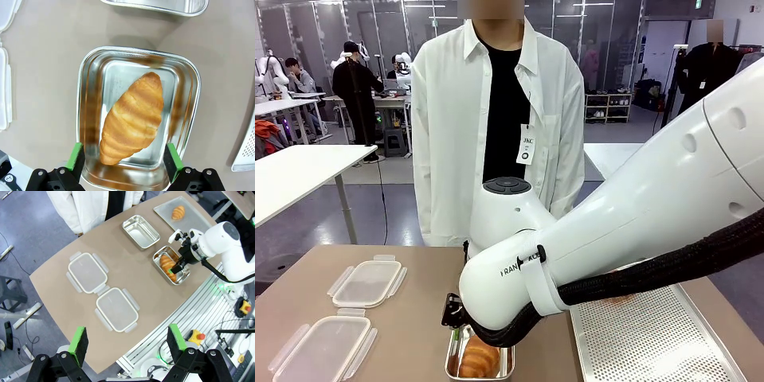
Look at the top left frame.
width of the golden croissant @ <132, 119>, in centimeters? Roughly 6.5 centimeters.
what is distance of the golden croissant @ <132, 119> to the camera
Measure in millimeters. Roughly 164 millimeters.
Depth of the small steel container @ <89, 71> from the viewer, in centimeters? Roughly 15.9 centimeters.
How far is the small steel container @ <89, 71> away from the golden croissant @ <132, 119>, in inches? Roughly 2.9 inches.
